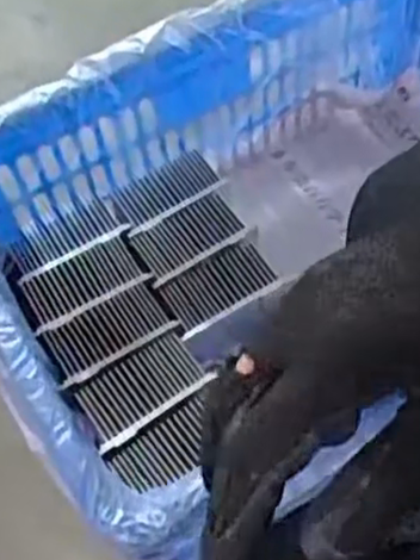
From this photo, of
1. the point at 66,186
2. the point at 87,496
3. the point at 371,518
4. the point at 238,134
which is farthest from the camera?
the point at 238,134

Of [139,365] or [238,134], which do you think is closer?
[139,365]

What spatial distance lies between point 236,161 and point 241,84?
0.327ft

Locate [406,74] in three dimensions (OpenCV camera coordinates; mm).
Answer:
(201, -212, 825)

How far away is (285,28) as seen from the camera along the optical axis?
0.708 meters

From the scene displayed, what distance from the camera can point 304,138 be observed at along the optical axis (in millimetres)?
842

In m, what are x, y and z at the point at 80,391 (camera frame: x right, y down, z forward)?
(-0.101, 0.087, 0.663)

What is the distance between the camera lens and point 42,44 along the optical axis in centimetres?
114.3

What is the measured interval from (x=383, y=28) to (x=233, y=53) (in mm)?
167

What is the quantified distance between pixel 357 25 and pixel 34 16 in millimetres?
525

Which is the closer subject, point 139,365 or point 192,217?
point 139,365

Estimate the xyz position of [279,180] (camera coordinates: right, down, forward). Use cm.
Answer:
(7.0, -10.1, 82.4)

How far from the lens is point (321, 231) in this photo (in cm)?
79.9

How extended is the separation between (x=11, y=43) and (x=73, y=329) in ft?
1.925

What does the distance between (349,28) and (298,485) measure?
59.2 centimetres

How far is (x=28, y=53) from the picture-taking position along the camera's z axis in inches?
44.94

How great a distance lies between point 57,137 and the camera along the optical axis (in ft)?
2.252

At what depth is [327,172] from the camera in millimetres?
854

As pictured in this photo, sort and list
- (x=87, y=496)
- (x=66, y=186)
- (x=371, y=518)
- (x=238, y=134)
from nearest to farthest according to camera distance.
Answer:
(x=371, y=518)
(x=87, y=496)
(x=66, y=186)
(x=238, y=134)

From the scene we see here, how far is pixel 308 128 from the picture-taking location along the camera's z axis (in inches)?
32.93

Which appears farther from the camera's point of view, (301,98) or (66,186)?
(301,98)

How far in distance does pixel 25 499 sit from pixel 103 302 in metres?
0.201

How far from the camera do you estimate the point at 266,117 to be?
0.809 metres
